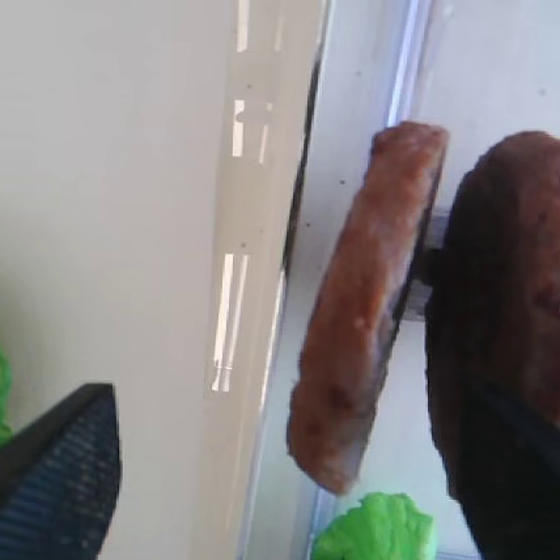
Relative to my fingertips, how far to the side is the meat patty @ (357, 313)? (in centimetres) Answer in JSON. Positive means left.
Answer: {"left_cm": -1.3}
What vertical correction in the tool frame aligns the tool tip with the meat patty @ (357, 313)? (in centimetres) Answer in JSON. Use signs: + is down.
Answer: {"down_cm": -2.2}
